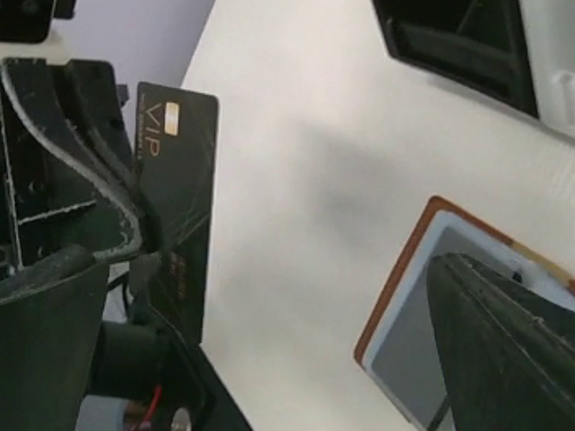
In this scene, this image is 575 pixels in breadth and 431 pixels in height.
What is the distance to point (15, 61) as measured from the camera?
28.5 centimetres

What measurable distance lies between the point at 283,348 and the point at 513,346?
338mm

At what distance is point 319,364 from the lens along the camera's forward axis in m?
0.395

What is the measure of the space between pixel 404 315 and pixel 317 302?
0.087m

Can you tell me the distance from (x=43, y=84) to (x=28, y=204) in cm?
5.6

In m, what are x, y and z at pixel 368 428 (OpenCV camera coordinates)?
(0.043, 0.113, 0.348)

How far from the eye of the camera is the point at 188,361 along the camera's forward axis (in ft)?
1.706

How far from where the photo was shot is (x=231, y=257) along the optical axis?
20.57 inches

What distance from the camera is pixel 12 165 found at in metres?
0.281

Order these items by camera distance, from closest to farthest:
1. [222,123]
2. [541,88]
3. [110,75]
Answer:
[541,88], [110,75], [222,123]

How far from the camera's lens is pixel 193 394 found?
498 mm

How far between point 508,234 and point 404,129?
0.108 m

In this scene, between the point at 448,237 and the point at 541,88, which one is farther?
the point at 448,237

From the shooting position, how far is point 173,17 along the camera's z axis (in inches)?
29.92

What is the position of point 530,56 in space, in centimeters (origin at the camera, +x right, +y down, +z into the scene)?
(9.6, -6.3, 25.2)

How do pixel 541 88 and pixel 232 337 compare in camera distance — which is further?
pixel 232 337

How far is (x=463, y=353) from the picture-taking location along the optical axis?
12.6 cm

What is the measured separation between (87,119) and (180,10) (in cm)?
51.6

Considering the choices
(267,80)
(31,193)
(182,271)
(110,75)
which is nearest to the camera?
(182,271)

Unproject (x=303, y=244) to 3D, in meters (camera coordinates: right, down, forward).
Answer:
(0.010, 0.019, 0.442)

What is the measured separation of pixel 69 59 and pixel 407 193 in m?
0.200

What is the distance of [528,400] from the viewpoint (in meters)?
0.095

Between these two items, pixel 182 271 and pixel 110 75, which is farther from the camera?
pixel 110 75
